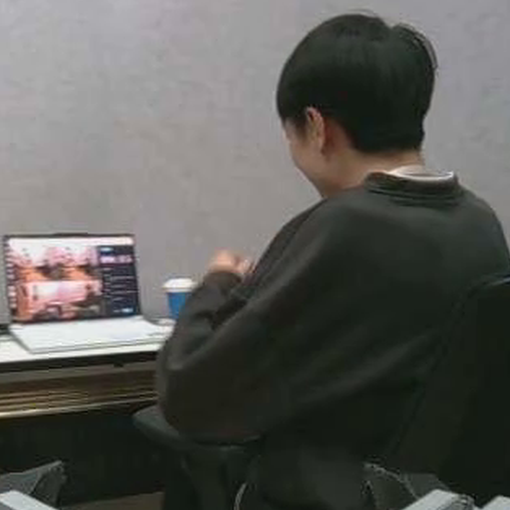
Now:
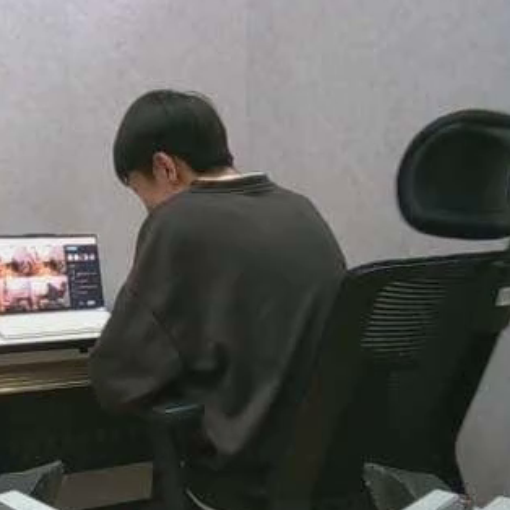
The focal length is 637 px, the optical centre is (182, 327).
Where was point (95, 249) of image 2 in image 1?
[131, 250]
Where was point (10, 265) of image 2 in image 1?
[40, 268]
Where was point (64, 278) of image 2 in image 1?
[97, 283]
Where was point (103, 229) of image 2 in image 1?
[139, 229]
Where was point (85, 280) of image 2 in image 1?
[121, 284]
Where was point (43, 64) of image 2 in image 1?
[74, 44]
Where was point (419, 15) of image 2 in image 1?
out of view
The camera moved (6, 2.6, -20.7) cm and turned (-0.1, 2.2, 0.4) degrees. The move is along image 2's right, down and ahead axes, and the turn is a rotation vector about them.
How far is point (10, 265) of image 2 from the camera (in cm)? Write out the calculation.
In image 1: (40, 268)
Lens distortion: small
Without the rotation = (40, 268) rotated by (0.1, -2.2, -0.4) degrees = (14, 267)
Shift in x = 14 - 10 = 4 px, too small to triangulate
Depth by eye: about 179.0 cm
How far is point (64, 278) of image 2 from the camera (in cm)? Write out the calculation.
In image 1: (97, 283)
Lens distortion: small
Without the rotation = (97, 283) rotated by (0.1, -2.2, -0.4) degrees = (72, 282)
Shift in x = 72 - 64 = 8 px, too small to triangulate
Depth by eye: about 186.0 cm
